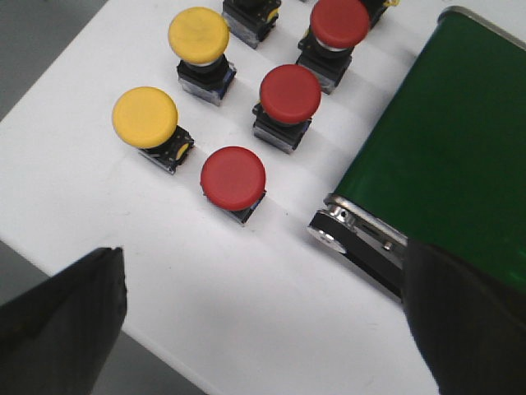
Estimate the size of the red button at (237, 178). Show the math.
Actual size ≈ 3.7 cm
Opposite edges: (200, 178), (265, 178)
Size in pixels = 265 − 200 = 65 px
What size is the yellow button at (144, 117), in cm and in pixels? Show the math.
Actual size ≈ 3.7 cm
Opposite edges: (113, 117), (177, 117)
Size in pixels = 177 − 113 = 64 px
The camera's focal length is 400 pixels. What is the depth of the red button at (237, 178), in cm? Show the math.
Depth = focal length × actual size ÷ size in pixels = 400 × 3.7 ÷ 65 = 22.8 cm
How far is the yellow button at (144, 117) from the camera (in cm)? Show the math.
Depth = focal length × actual size ÷ size in pixels = 400 × 3.7 ÷ 64 = 23.1 cm
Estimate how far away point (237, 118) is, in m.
0.32
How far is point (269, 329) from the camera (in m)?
0.29
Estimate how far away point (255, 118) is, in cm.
31.9
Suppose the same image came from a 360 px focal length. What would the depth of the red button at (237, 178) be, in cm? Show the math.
Depth = focal length × actual size ÷ size in pixels = 360 × 3.7 ÷ 65 = 20.5 cm
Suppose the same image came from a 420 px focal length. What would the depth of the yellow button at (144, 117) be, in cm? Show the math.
Depth = focal length × actual size ÷ size in pixels = 420 × 3.7 ÷ 64 = 24.3 cm
